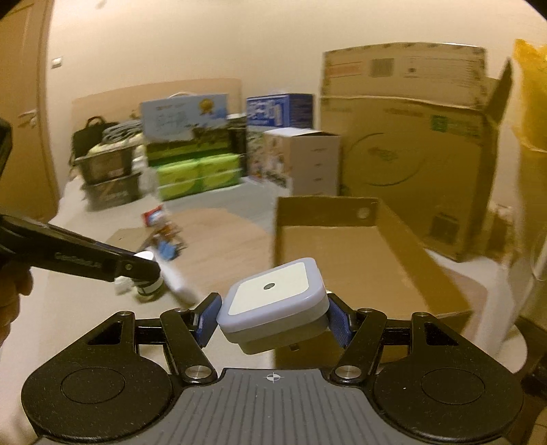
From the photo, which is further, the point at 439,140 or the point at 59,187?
the point at 59,187

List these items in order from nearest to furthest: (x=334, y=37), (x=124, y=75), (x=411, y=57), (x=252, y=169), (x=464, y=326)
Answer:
1. (x=464, y=326)
2. (x=411, y=57)
3. (x=252, y=169)
4. (x=334, y=37)
5. (x=124, y=75)

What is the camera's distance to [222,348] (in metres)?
0.261

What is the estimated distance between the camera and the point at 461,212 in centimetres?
35.7

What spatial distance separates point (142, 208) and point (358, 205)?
1.813 feet

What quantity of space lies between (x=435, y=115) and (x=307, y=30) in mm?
1308

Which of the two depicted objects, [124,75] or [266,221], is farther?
[124,75]

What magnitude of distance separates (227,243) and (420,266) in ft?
1.081

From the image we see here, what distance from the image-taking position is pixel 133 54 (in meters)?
1.273

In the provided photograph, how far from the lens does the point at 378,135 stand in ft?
1.488

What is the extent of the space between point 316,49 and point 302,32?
17.7cm

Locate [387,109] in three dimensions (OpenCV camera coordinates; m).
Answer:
(0.221, -0.246, 0.414)

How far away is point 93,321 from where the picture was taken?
0.276 m

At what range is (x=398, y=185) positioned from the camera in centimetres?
45.3

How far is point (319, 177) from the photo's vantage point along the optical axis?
547mm

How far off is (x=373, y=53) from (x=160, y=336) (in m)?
0.578

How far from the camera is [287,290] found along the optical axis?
0.392 ft

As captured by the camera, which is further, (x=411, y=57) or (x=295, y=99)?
(x=295, y=99)

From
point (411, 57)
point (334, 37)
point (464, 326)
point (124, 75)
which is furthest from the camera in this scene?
point (124, 75)

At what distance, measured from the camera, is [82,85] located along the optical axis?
115.1 centimetres

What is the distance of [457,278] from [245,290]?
0.389 metres

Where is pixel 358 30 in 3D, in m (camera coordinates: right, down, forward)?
(0.430, -1.050, 0.929)

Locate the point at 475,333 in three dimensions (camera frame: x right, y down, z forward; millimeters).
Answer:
(268, 128, 243)
